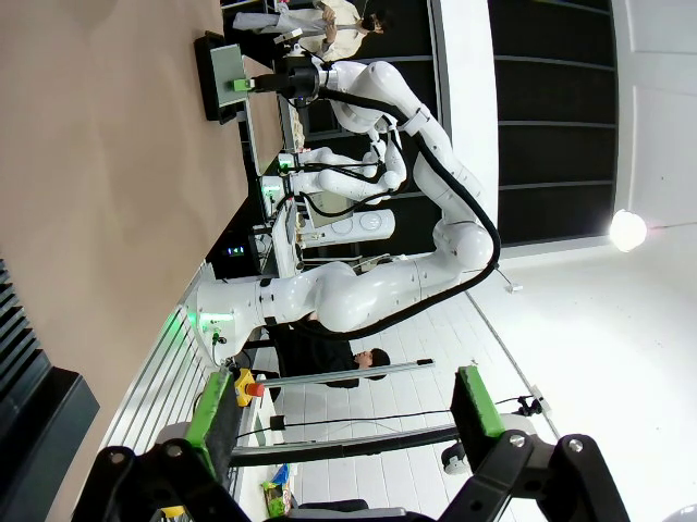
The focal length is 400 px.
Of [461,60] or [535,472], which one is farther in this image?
[461,60]

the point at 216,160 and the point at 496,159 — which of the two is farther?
the point at 496,159

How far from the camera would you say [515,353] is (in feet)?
11.461

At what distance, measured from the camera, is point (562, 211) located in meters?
5.104

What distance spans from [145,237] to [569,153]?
18.615ft

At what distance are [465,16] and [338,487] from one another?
16.031 feet

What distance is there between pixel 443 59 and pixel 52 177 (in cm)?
470.3

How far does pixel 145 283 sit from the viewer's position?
399 millimetres

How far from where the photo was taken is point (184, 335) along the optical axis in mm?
800

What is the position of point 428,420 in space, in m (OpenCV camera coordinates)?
(0.668, 1.271, 3.052)

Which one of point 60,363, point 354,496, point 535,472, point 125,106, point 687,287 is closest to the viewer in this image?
point 535,472

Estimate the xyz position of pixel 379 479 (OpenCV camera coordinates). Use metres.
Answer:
(0.221, 1.480, 2.473)

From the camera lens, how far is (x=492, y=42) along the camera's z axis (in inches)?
161.49

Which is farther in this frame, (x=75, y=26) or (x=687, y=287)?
(x=687, y=287)

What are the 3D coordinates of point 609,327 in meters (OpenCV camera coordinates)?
(2.776, 0.648, 3.514)

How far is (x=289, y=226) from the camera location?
94.02 inches

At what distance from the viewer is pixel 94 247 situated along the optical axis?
0.304m

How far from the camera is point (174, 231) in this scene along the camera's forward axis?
1.640 feet

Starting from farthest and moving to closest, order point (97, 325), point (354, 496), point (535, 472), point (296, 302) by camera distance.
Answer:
point (354, 496), point (296, 302), point (97, 325), point (535, 472)

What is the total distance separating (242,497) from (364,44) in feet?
15.170

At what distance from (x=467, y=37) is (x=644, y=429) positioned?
4.408m

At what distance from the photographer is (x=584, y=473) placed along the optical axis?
0.278 feet

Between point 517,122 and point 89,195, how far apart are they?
5202 mm
